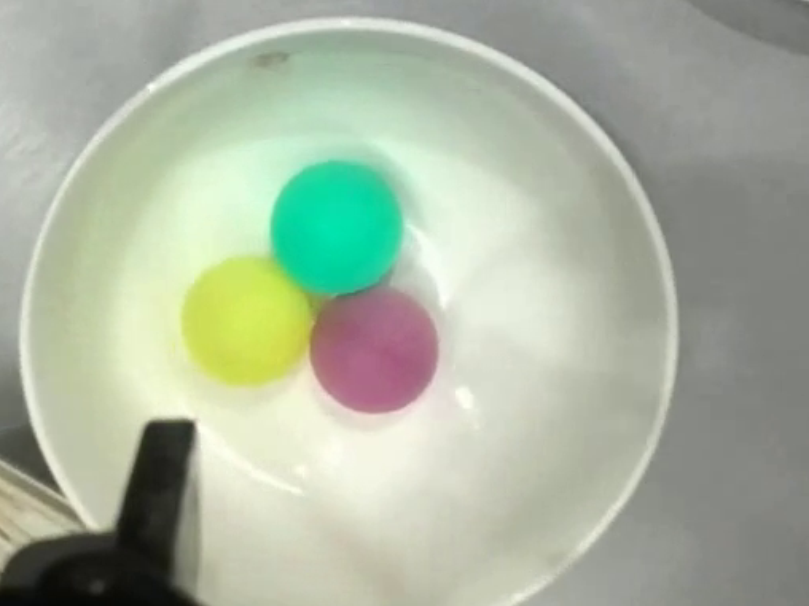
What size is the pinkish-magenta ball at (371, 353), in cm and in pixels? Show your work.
Actual span ~ 3.8 cm
Edges: (315, 369), (437, 335)
Span in the image = sqrt((437 - 315)**2 + (369 - 335)**2) = 127 px
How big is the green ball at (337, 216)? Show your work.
Actual span ~ 4.0 cm
Edges: (337, 158), (337, 296)
Span in the image = 296 - 158 = 138 px
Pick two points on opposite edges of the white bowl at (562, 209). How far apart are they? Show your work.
Actual span ~ 17.3 cm
Edges: (91, 138), (615, 514)
Span in the image = sqrt((615 - 91)**2 + (514 - 138)**2) = 645 px
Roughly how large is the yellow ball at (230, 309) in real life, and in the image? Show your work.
Actual span ~ 4.0 cm
Edges: (197, 278), (292, 369)
Span in the image = sqrt((292 - 197)**2 + (369 - 278)**2) = 132 px
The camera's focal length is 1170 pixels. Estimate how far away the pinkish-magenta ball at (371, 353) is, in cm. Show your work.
Depth = focal length * actual span / span in the image = 1170 * 3.8 / 127 = 35.0 cm
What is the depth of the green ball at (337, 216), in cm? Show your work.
Depth = focal length * actual span / span in the image = 1170 * 4.0 / 138 = 33.9 cm
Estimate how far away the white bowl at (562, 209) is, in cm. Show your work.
Depth = focal length * actual span / span in the image = 1170 * 17.3 / 645 = 31.4 cm
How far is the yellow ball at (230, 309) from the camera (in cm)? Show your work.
Depth = focal length * actual span / span in the image = 1170 * 4.0 / 132 = 35.5 cm
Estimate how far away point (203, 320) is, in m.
0.352
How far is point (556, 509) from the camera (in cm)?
33.0
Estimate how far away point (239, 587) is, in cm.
34.3
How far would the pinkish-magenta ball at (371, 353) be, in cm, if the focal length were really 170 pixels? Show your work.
Depth = focal length * actual span / span in the image = 170 * 3.8 / 127 = 5.1 cm
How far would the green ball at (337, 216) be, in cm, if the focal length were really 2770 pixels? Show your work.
Depth = focal length * actual span / span in the image = 2770 * 4.0 / 138 = 80.3 cm
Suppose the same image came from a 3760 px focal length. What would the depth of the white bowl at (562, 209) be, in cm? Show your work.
Depth = focal length * actual span / span in the image = 3760 * 17.3 / 645 = 100.8 cm
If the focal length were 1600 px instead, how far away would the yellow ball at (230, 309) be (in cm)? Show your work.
Depth = focal length * actual span / span in the image = 1600 * 4.0 / 132 = 48.5 cm
